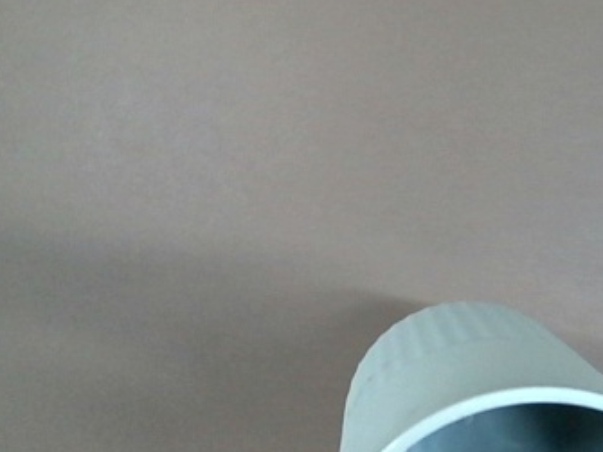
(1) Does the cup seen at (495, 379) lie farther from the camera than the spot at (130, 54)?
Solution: no
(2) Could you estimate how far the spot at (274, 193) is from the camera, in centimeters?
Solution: approx. 29.7 cm
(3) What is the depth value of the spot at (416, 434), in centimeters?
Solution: approx. 11.3 cm
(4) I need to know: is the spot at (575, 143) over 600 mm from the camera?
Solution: no
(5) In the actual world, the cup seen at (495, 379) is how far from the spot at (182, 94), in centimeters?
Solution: approx. 21.9 cm
